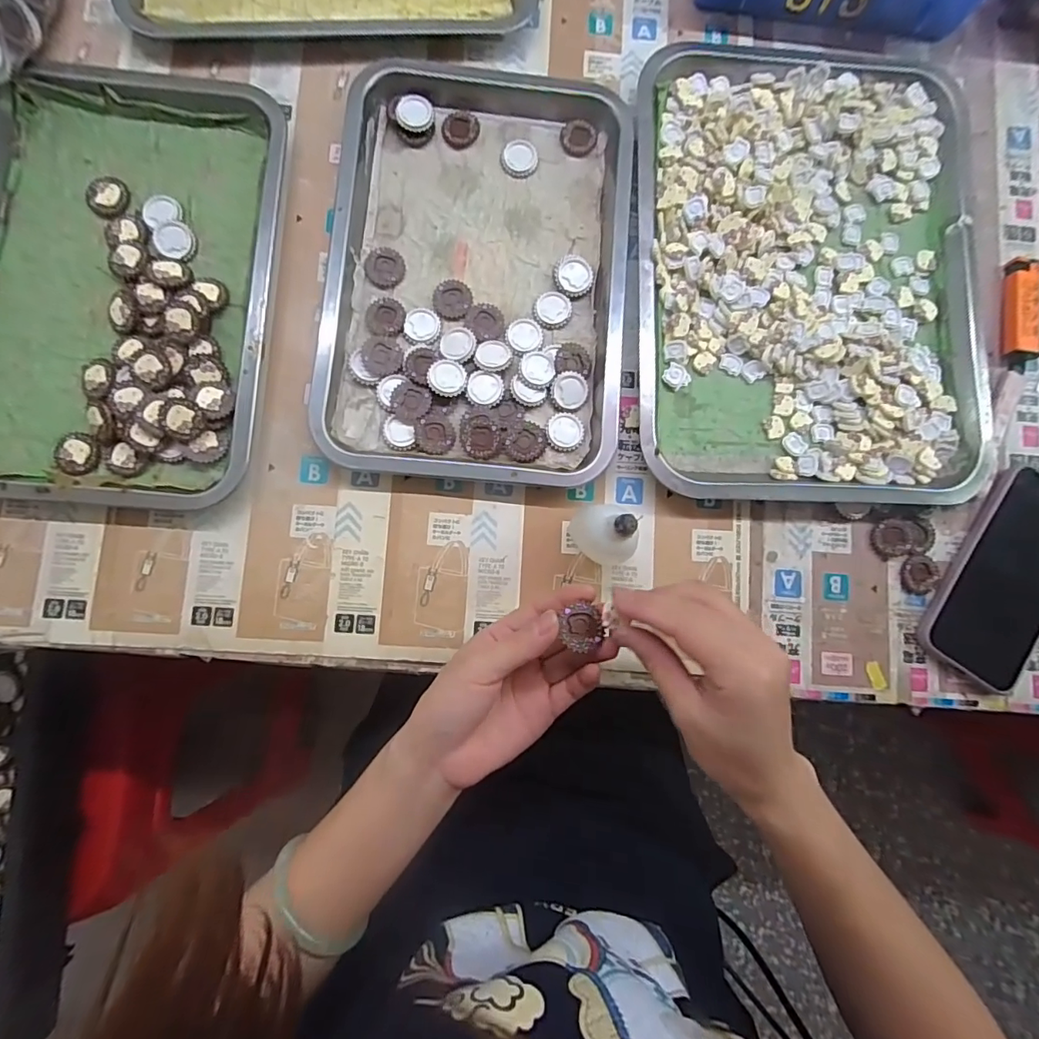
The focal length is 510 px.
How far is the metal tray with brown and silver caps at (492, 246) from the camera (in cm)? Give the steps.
Opposite edges: (470, 65), (470, 481)
Actual span ≈ 30.2 cm
Span in the image = 481 - 65 = 416 px
Depth = focal length · actual span / span in the image = 510 · 30.2 / 416 = 37.0 cm
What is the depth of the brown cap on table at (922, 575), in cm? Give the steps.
Opposite edges: (898, 575), (941, 575)
Actual span ≈ 3.1 cm
Span in the image = 941 - 898 = 43 px
Depth = focal length · actual span / span in the image = 510 · 3.1 / 43 = 36.8 cm
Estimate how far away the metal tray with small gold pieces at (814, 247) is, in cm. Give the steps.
Opposite edges: (811, 46), (811, 503)
Actual span ≈ 34.3 cm
Span in the image = 503 - 46 = 457 px
Depth = focal length · actual span / span in the image = 510 · 34.3 / 457 = 38.3 cm
